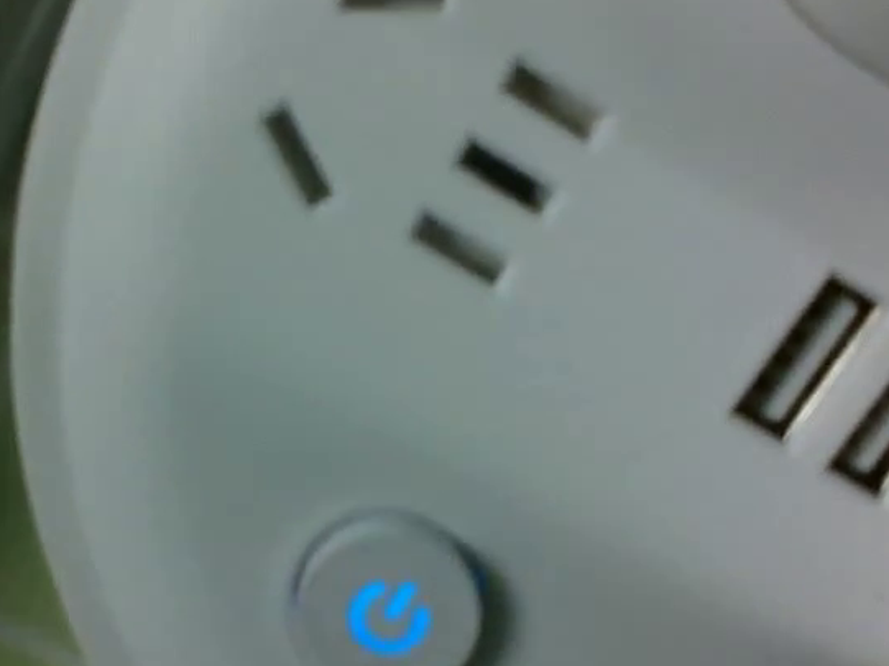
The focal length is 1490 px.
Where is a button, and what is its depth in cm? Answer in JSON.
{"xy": [385, 622], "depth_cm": 12.1}
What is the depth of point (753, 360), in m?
0.116
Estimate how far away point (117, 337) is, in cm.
12.0
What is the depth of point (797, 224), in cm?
11.3
